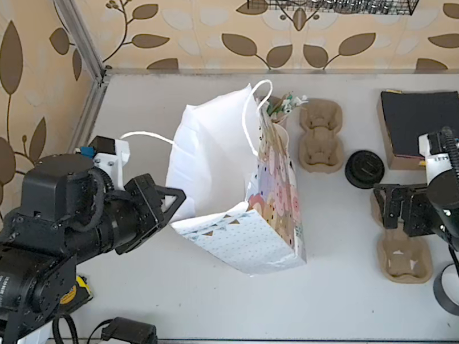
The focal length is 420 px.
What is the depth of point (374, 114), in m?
1.12
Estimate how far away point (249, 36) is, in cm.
118.2
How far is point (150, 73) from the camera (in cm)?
123.6
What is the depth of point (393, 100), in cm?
109.2
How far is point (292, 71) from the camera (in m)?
1.27
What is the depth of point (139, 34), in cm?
116.9
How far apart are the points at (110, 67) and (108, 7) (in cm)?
22.6
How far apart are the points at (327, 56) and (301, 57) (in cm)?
7.7
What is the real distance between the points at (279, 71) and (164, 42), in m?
0.35
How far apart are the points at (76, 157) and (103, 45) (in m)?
0.84
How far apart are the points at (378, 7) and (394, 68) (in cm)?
39.8
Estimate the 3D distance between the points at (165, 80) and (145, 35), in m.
0.14
